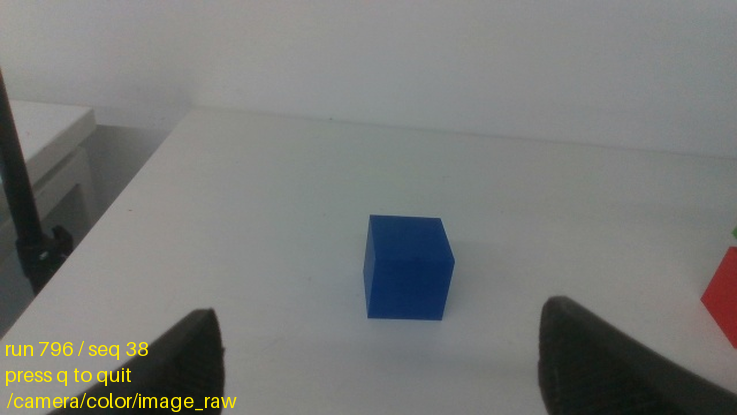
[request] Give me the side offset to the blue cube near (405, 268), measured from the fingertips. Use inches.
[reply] 0.7 to the right
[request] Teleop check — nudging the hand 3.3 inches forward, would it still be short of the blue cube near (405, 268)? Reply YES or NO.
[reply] YES
